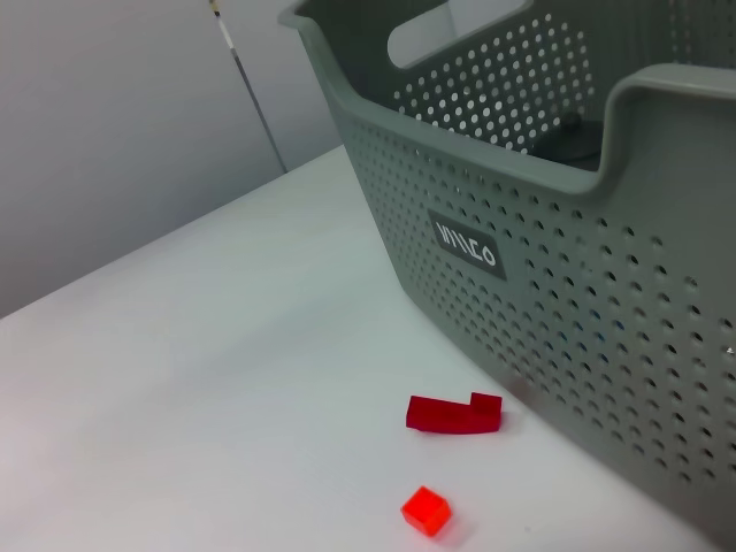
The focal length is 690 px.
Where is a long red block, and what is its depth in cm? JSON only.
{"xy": [453, 414], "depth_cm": 35.5}
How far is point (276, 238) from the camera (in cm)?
60.6
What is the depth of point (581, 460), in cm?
32.0
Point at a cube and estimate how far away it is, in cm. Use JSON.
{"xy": [427, 511], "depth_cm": 31.0}
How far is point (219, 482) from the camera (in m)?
0.386
